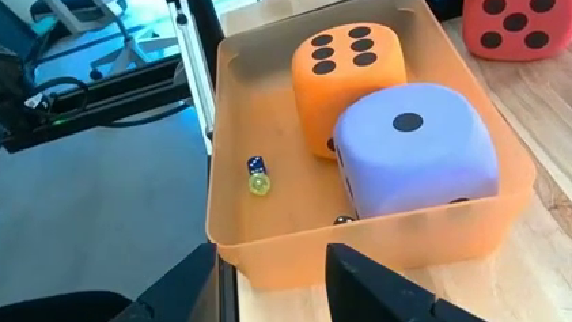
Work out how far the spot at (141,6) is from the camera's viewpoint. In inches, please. Maybe 92.6 in.
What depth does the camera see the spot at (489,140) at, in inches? Around 10.1 in.
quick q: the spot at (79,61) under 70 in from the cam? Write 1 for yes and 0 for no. 0
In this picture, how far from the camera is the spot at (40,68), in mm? Estimated at 2551 mm.
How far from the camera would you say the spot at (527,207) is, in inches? Estimated at 12.0 in.
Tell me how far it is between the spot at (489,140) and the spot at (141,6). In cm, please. Roughly 243.1 cm.
